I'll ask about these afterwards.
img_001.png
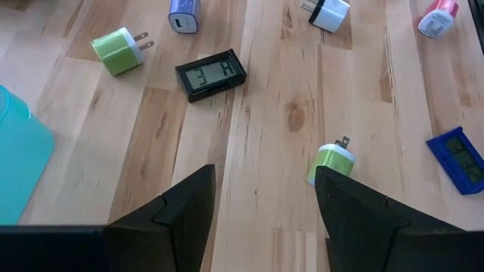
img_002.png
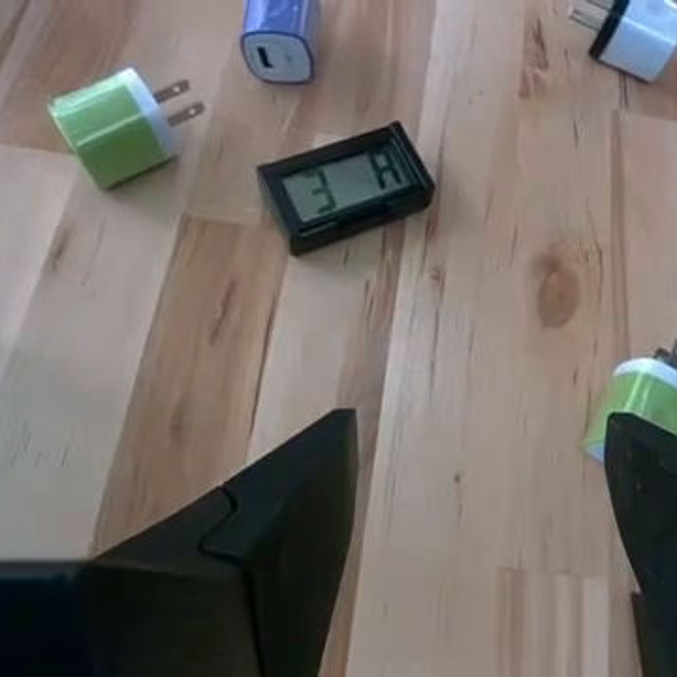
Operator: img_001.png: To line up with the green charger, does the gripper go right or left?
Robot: left
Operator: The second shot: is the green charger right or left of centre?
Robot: left
